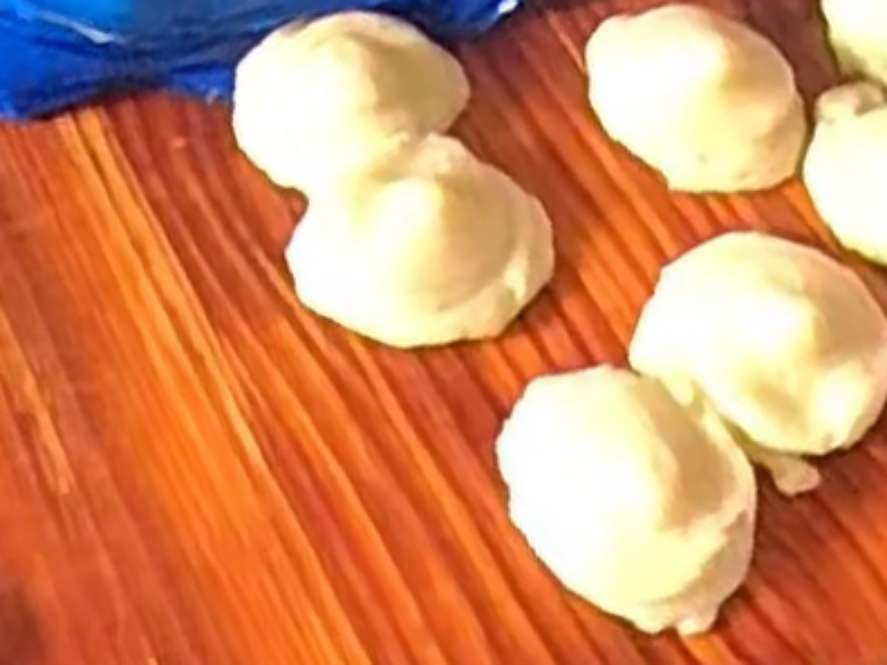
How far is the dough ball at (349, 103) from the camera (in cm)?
63.0
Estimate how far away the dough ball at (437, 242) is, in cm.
59.1
